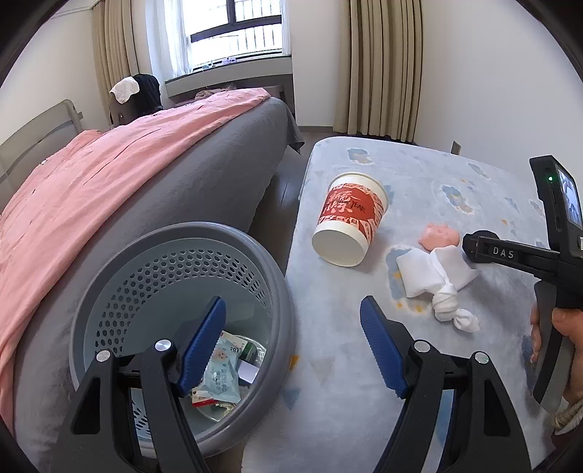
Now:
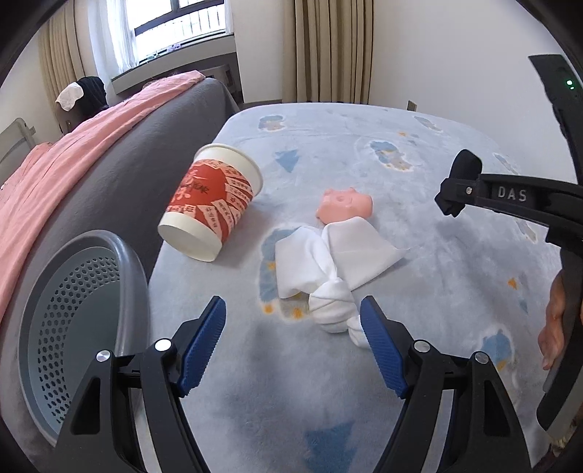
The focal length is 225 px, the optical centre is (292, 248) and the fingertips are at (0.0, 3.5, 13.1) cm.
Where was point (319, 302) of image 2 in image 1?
[442, 297]
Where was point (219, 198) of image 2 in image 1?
[371, 217]
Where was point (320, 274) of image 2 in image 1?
[441, 279]
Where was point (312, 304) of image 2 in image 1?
[437, 299]
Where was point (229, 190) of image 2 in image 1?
[376, 212]
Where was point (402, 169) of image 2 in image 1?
[466, 212]
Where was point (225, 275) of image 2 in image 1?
[363, 279]
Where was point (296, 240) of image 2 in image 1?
[415, 256]
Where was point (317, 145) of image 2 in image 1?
[404, 183]
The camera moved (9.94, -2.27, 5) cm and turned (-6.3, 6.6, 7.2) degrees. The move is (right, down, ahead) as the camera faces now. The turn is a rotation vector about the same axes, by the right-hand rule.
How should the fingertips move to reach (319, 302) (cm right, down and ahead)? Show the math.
Match in image 1: (442, 297)
Lens distortion: too large to triangulate
Estimated depth ≈ 12.7 cm
Right of the camera = (x − centre x) × depth / focal length = (319 − 292) × 12.7 / 225 = 1.5 cm
Down from the camera = (y − centre y) × depth / focal length = (302 − 248) × 12.7 / 225 = 3.0 cm
Offset = (right, down, depth) − fingertips = (1.5, 3.0, 12.7) − (0.0, 3.5, 13.1) = (1.5, -0.5, -0.4) cm
Between the fingers? yes
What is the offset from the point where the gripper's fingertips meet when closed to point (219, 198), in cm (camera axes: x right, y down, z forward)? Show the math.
Match in image 1: (371, 217)
Lens distortion: too large to triangulate
Estimated depth ≈ 15.6 cm
Right of the camera ≈ -5.3 cm
Down from the camera ≈ -3.7 cm
Offset = (right, down, depth) − fingertips = (-5.3, -3.7, 15.6) − (0.0, 3.5, 13.1) = (-5.3, -7.2, 2.5) cm
Between the fingers? no
